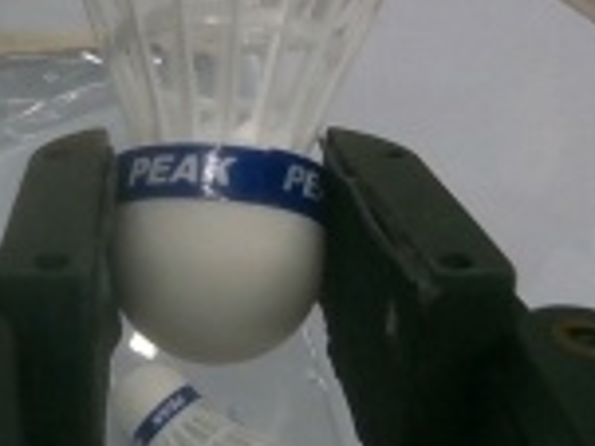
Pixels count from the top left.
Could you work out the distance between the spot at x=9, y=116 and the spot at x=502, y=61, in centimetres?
23.7 centimetres
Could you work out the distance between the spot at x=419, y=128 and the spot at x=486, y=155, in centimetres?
3.4 centimetres
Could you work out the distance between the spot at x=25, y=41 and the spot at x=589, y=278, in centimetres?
25.9 centimetres
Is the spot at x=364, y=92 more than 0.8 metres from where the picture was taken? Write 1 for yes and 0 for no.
0
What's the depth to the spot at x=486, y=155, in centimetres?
39.9 centimetres
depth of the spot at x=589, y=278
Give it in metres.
0.400 metres
